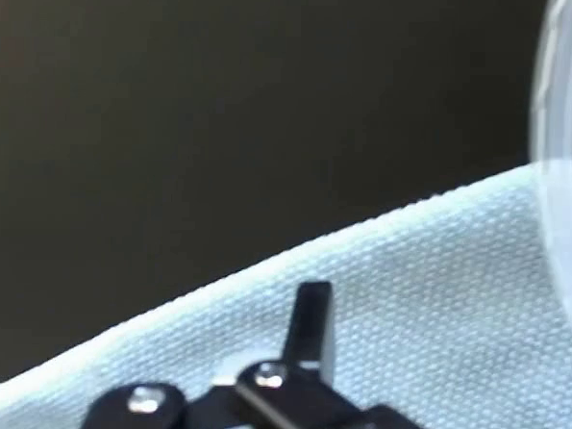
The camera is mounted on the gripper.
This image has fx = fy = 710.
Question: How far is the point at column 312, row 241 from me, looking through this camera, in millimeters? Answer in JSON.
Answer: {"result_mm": 307}

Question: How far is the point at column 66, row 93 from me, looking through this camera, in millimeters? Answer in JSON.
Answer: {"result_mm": 330}

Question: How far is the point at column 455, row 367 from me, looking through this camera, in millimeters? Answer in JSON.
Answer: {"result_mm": 296}

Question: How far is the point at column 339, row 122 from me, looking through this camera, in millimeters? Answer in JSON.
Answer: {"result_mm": 287}

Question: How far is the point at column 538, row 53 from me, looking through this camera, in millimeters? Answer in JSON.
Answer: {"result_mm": 252}

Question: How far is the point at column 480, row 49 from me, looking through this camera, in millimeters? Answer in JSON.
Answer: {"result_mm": 259}

